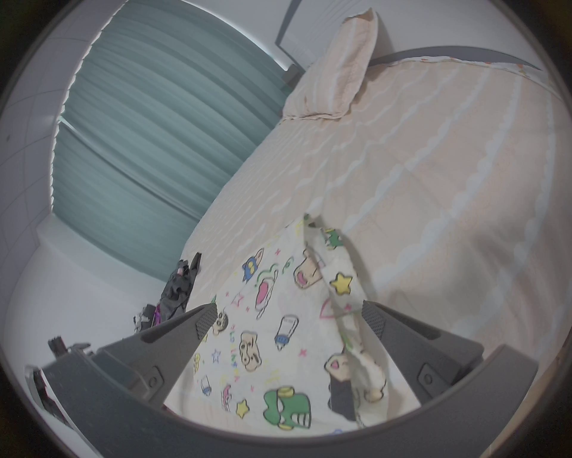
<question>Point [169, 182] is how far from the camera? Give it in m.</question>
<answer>It's about 1.346 m away.</answer>
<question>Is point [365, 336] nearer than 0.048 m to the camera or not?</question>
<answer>no</answer>
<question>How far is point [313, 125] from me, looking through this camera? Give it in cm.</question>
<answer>The depth is 43.7 cm.</answer>
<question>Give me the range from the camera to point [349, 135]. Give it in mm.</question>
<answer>Looks like 267 mm.</answer>
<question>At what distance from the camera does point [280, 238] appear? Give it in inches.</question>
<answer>It's about 8.1 in away.</answer>
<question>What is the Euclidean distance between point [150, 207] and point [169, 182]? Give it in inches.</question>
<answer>It's about 16.6 in.</answer>
